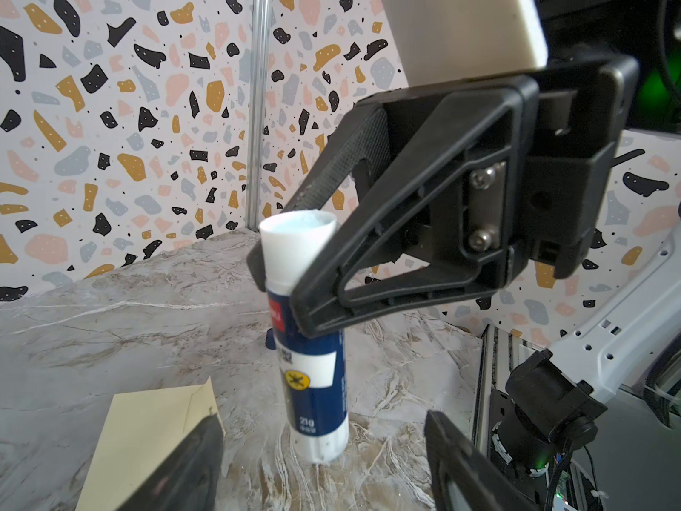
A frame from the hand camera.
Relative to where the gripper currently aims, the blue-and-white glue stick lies 0.1cm to the left and 1.4cm up.
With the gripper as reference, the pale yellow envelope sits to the left.
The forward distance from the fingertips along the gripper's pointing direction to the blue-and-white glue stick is 1.3cm.
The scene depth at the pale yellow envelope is 35.5cm.
